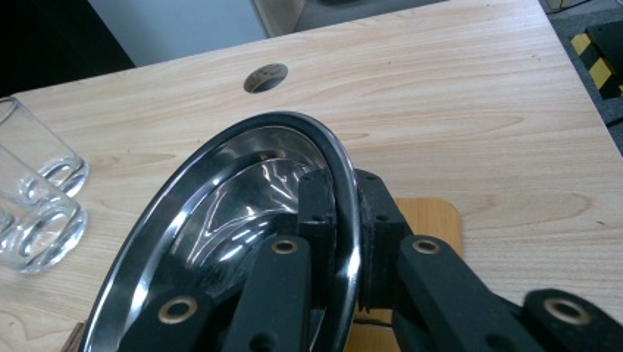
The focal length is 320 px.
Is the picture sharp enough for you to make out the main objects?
Yes, the main objects are clear enough to make out.

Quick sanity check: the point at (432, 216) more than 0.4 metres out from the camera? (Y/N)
N.

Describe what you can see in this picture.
My black gripper is holding the rim of a shiny metal bowl over a light wood-grain table, with clear drinking glasses at the left and a piece of wood partly hidden behind the gripper.

